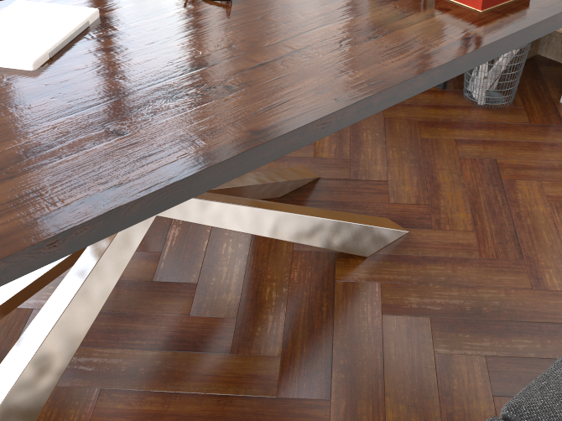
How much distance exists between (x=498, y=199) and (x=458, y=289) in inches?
19.8

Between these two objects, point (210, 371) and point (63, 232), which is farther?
point (210, 371)

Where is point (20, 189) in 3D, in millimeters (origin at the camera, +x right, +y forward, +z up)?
(-437, 1263, 34)

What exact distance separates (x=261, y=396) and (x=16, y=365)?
582 millimetres

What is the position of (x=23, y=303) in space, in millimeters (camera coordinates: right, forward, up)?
(-731, 2131, -263)

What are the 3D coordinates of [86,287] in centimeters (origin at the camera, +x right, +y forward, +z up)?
(-47, 180, -18)

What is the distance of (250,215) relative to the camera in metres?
2.06

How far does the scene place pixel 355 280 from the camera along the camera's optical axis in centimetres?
219

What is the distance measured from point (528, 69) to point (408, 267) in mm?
1530

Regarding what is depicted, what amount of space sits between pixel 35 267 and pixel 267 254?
1.19m

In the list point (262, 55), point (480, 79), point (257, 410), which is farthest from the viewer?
point (480, 79)

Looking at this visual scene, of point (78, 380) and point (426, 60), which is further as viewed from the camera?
point (78, 380)

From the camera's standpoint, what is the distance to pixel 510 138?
9.28ft

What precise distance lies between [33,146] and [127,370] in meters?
0.76

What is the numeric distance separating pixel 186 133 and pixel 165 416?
762 millimetres

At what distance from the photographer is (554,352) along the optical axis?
76.7 inches

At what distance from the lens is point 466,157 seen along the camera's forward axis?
2.73 metres

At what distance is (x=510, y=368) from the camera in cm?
191

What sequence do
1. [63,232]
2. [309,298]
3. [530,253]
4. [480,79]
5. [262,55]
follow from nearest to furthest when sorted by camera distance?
[63,232] → [262,55] → [309,298] → [530,253] → [480,79]

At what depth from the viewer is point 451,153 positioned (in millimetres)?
2749

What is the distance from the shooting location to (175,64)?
165 centimetres

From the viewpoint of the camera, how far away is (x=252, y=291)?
2158 mm

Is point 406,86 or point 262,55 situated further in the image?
point 262,55
